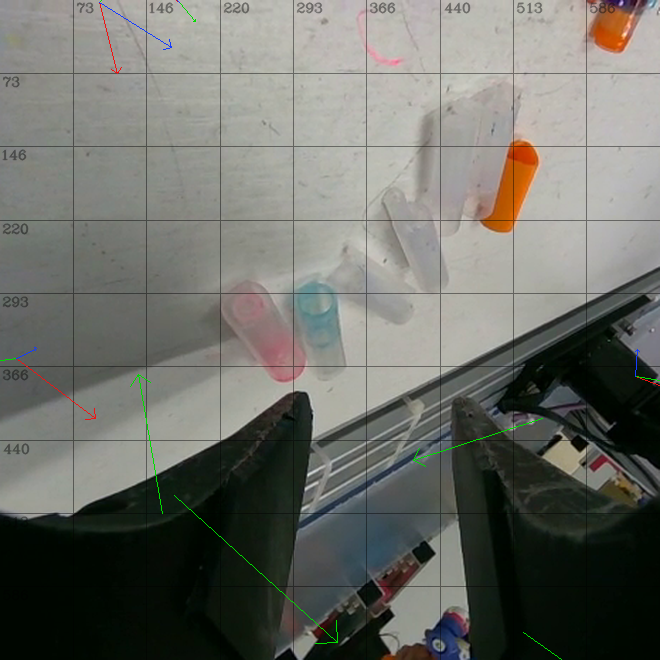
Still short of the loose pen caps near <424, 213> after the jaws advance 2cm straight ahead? yes
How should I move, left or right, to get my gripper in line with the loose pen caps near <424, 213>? right
